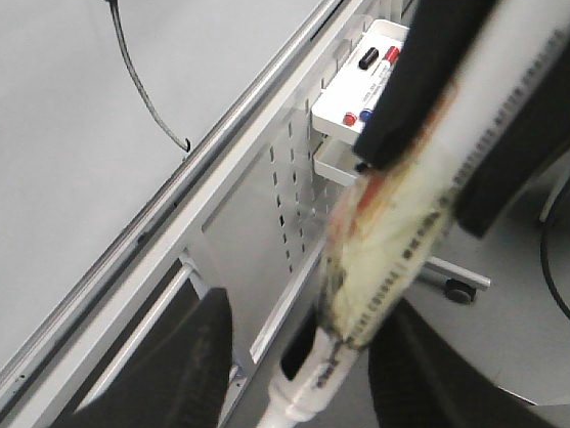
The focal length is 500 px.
Q: Give me the depth of the caster wheel seen at (455,289).
(A) 3513 mm
(B) 1145 mm
(C) 2417 mm
(D) 1664 mm
A: (B) 1145 mm
Q: Give me the depth of the marker seen at (302,385).
(A) 55 mm
(B) 111 mm
A: (B) 111 mm
Q: Give me the depth of the white tray seen at (368,83).
(A) 626 mm
(B) 358 mm
(C) 1095 mm
(D) 205 mm
A: (A) 626 mm
Q: Give me the depth of point (394,102).
(A) 87 mm
(B) 50 mm
A: (A) 87 mm
Q: Give me the depth of the stained yellowish wrap seen at (393,244).
(A) 155 mm
(B) 95 mm
(C) 253 mm
A: (B) 95 mm
Q: Give me the depth of point (121,326).
(A) 1372 mm
(B) 702 mm
(C) 359 mm
A: (C) 359 mm
Q: What is the distance between the caster wheel seen at (455,289) and the white tray seen at (368,83), measured point to point?
(A) 678 mm
(B) 319 mm
(C) 70 mm
(D) 150 mm
A: (A) 678 mm
Q: How far would I have to move to get from the marker seen at (302,385) to the stained yellowish wrap seen at (393,244) in a straight line?
(A) 14 mm
(B) 39 mm
(C) 63 mm
(D) 24 mm
A: (B) 39 mm
